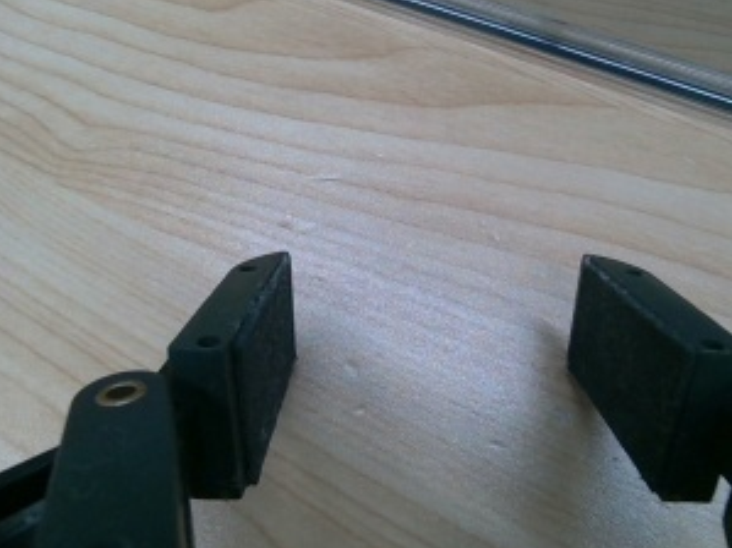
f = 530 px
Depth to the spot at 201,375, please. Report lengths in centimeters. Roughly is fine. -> 6
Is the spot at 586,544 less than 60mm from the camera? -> Nope.
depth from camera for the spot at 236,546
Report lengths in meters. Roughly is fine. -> 0.09
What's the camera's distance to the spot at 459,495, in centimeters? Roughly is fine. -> 9
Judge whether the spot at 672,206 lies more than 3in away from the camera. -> Yep.
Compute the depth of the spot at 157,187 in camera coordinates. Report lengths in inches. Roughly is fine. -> 5
